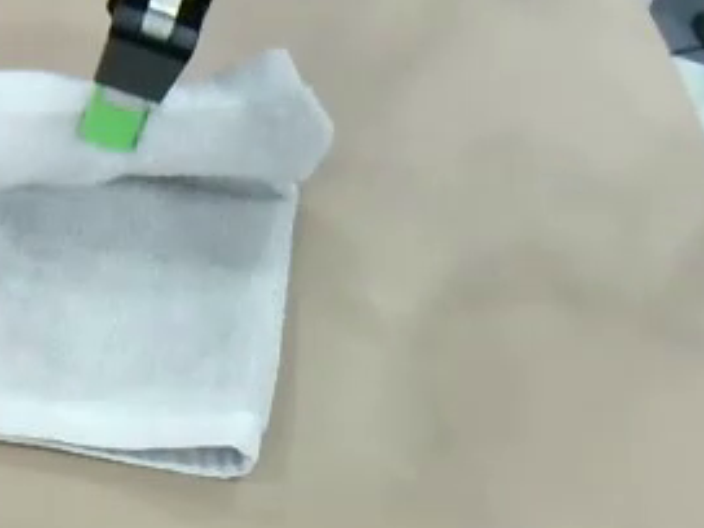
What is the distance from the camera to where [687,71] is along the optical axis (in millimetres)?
971

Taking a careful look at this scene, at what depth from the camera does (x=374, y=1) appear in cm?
67.1

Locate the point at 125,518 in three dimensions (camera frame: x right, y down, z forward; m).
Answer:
(-0.093, 0.105, 0.369)

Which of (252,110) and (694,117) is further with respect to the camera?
(694,117)

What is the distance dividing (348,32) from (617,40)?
0.23 metres

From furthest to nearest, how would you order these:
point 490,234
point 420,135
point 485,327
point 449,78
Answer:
point 449,78
point 420,135
point 490,234
point 485,327

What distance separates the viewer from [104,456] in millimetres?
385

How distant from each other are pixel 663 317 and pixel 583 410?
0.321 feet

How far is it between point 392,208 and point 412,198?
0.02m

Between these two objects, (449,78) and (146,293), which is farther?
(449,78)

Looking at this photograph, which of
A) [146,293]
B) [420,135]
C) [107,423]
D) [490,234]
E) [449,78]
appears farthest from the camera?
[449,78]

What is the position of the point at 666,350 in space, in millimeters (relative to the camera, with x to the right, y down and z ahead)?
(178, 44, 511)

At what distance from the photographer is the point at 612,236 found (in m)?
0.56

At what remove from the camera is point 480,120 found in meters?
0.60

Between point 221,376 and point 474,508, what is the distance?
0.13m

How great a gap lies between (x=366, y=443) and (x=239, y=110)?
169 mm

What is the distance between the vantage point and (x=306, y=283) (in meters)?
0.48

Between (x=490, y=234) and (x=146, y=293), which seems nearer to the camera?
(x=146, y=293)

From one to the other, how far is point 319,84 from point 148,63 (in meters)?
0.28

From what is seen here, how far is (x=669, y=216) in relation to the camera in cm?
59.2

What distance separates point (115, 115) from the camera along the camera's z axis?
1.161 feet

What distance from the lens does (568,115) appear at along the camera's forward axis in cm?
63.5

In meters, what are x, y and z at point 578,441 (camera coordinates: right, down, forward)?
(0.114, 0.085, 0.454)
